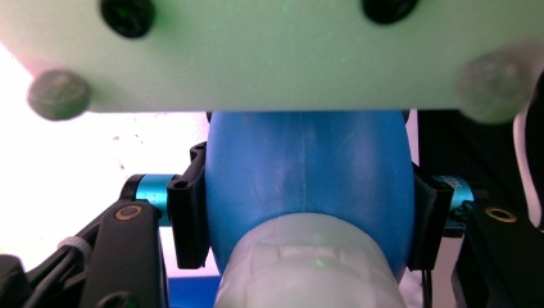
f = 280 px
Operator: What's the range from the camera to the blue bottle located at (308, 173)?
a) 7.2 centimeters
b) 3.8 centimeters
c) 13.6 centimeters
Robot: a
Operator: what depth is pixel (472, 248) at
a) 3.3 centimeters
b) 6.5 centimeters
Robot: b
Operator: checking depth order, pixel (166, 149) or pixel (311, 135) nearer the camera?
a) pixel (311, 135)
b) pixel (166, 149)
Robot: a
Operator: Pixel (495, 213) — depth?
a) 7.1 centimeters
b) 14.6 centimeters
Robot: a
Operator: closer to camera: pixel (295, 158) or pixel (104, 118)?
a) pixel (295, 158)
b) pixel (104, 118)
Robot: a
Operator: Distance of pixel (147, 225) from the lens?
a) 10.1 centimeters
b) 6.7 centimeters
Robot: b
